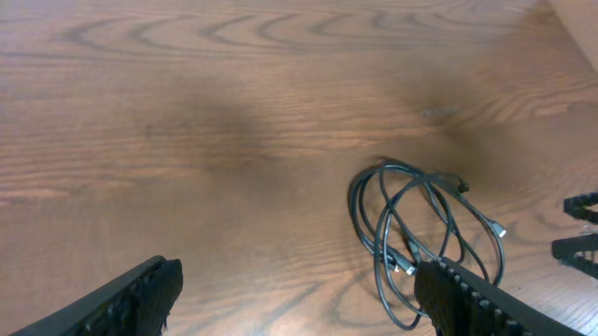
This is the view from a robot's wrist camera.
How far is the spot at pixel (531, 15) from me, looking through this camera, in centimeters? The camera is 77.2 centimeters from the spot at pixel (531, 15).
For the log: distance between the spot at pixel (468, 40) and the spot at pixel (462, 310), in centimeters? I'd say 75.9 centimeters.
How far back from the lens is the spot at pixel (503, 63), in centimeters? It's roughly 66.9 centimeters from the lens.
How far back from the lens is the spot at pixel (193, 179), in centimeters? That's 41.5 centimeters.
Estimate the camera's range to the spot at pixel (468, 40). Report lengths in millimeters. Somewhere near 673 millimeters.
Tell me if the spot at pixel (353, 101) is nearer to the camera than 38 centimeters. no
